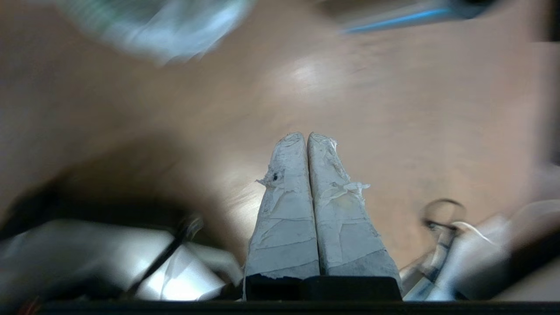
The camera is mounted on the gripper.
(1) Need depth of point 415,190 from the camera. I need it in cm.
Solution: Roughly 87.0 centimetres
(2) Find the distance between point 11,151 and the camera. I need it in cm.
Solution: Roughly 55.6 centimetres
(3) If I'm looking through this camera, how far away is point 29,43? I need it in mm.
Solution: Roughly 504 millimetres
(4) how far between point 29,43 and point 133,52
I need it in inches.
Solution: Roughly 6.7 inches
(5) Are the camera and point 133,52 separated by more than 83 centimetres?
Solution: No
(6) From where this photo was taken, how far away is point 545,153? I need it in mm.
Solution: Roughly 950 millimetres
